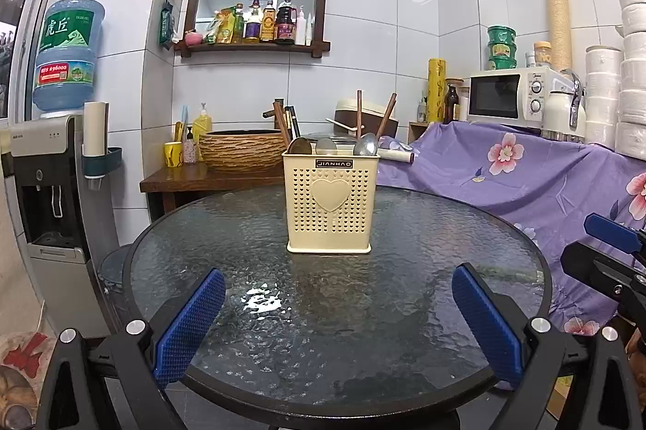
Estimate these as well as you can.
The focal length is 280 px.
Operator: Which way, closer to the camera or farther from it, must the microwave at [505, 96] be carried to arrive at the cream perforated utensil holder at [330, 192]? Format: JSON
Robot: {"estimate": "closer"}
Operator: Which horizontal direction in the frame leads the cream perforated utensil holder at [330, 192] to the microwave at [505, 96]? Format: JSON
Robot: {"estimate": "right"}
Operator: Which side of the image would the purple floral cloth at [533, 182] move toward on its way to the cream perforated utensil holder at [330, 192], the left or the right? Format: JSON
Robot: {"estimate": "left"}
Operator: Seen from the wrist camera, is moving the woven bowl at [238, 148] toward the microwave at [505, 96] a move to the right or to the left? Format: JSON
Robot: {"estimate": "right"}
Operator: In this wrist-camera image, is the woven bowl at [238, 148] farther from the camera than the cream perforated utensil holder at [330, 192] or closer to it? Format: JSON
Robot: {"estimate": "farther"}
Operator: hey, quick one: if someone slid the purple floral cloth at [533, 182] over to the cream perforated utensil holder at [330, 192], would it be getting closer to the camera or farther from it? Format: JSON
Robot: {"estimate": "closer"}
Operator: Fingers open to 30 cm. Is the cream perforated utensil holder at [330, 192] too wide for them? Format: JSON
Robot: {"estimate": false}
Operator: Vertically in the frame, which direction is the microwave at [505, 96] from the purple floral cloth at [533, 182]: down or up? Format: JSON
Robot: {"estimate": "up"}
